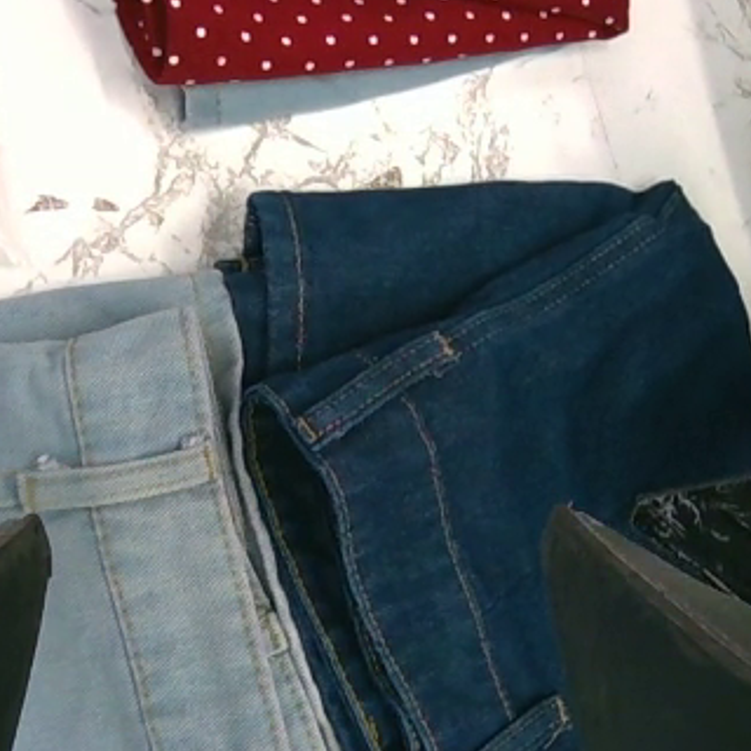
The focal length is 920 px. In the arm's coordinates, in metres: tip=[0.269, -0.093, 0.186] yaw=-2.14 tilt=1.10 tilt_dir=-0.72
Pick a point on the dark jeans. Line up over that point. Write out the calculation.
Dark jeans: at (524, 416)
Going straight down, the gripper lands at: (173, 565)
Error right in the picture ≈ 0.116 m
Error up in the picture ≈ 0.049 m
Picture right, in the arm's axes = (cos(yaw), sin(yaw)) = (cos(-2.14), sin(-2.14)) = (-0.539, -0.842)
Picture up, in the arm's axes = (-sin(yaw), cos(yaw)) = (0.842, -0.539)
Move = error right · picture right + error up · picture up = 0.116 · (-0.539, -0.842) + 0.049 · (0.842, -0.539) = (-0.021, -0.124) m
Goal = tip + move = (0.269, -0.093) + (-0.021, -0.124) = (0.248, -0.217) m
Length of the move = √((-0.021)² + (-0.124)²) = 0.126 m
Lined up before moving (within 0.02 m)? 0.126 ≥ 0.02, so no
